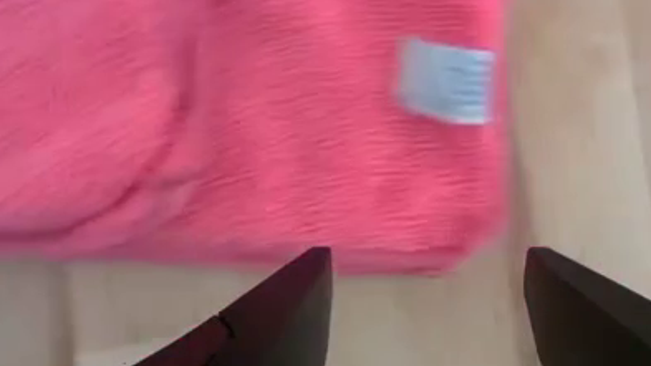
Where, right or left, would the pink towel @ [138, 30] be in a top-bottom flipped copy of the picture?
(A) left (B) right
(A)

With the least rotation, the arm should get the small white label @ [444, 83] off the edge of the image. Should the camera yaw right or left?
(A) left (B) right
(A)

